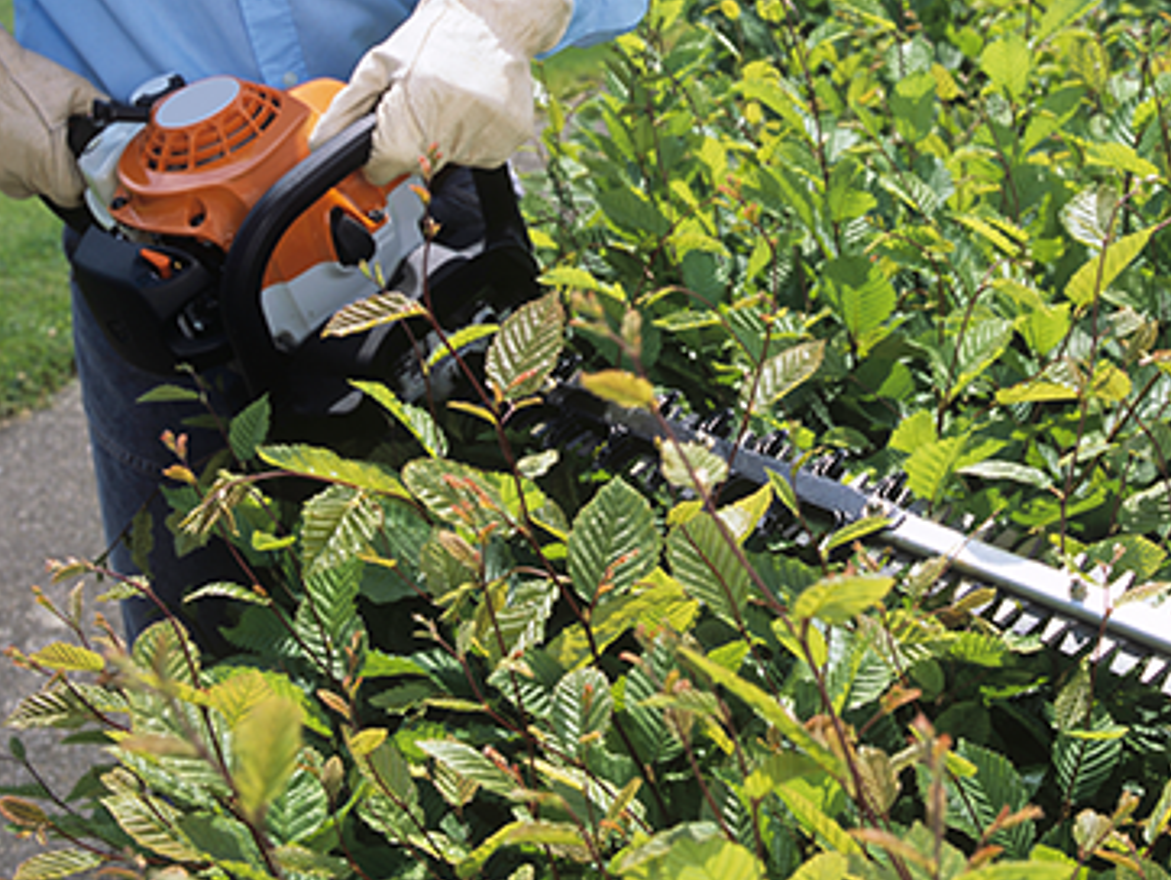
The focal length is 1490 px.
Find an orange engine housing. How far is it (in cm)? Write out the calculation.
Pixel: (234, 169)
Edge pixels: (121, 153), (386, 192)
Size in pixels = √((386 - 121)² + (192 - 153)²) = 268 px
Real size ≈ 19.1 cm
Depth = focal length · real size / size in pixels = 1490 · 19.1 / 268 = 106.2 cm
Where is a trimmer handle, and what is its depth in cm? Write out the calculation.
Pixel: (273, 234)
Edge pixels: (234, 357), (367, 114)
Size in pixels = √((367 - 234)² + (357 - 114)²) = 277 px
Real size ≈ 18.5 cm
Depth = focal length · real size / size in pixels = 1490 · 18.5 / 277 = 99.5 cm
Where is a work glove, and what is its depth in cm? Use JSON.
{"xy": [454, 69], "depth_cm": 105.4}
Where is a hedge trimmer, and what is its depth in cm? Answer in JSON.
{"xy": [338, 234], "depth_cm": 103.0}
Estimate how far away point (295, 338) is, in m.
1.051
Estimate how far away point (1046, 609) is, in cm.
79.4
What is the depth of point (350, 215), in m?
1.044
